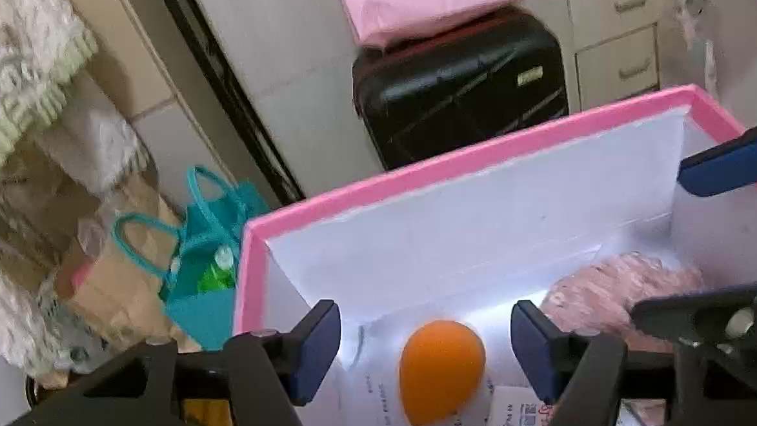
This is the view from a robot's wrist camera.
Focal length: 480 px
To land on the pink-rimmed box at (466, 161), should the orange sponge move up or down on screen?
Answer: Up
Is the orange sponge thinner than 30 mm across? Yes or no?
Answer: No
